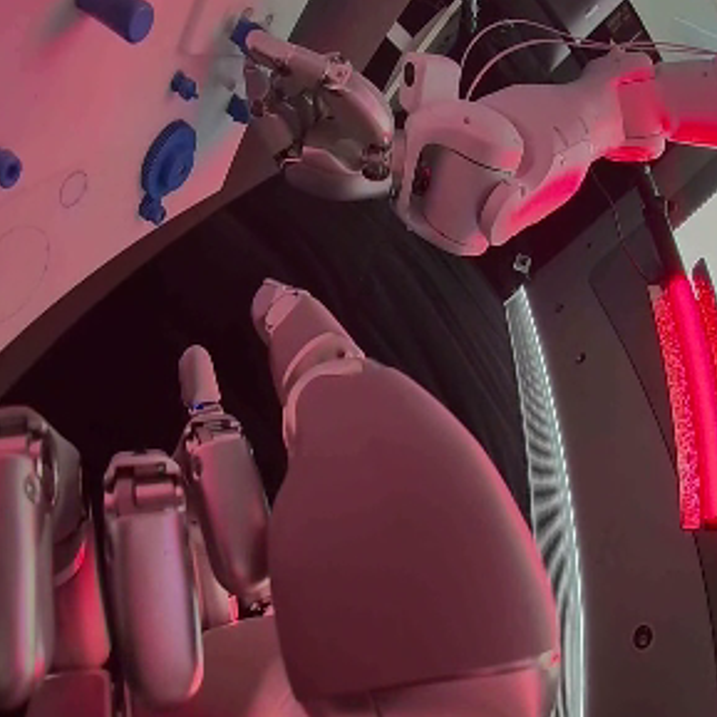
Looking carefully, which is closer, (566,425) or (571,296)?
(566,425)

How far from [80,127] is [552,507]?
1794 mm

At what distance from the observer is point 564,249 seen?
2828mm

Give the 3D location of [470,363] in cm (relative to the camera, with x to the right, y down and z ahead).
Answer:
(57.9, 1.1, 171.2)

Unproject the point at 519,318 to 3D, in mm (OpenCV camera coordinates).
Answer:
(1358, -291, 2701)

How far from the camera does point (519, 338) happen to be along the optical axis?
2527 mm

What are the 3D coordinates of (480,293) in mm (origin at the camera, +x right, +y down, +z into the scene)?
(938, -408, 2530)

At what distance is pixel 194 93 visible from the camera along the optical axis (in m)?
0.202

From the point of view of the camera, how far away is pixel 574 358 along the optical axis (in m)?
1.924

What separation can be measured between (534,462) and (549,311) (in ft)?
3.943

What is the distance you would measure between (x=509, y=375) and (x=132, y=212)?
228.4cm

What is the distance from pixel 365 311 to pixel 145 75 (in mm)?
1051

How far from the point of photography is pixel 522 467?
65.77 inches

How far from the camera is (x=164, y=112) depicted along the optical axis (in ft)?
0.678

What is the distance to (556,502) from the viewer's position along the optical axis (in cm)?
140.4

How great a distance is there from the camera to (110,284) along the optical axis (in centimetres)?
28.5

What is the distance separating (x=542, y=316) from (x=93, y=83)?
2841 mm

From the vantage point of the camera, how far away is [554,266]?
278.7cm

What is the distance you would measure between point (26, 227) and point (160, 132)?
0.123 m
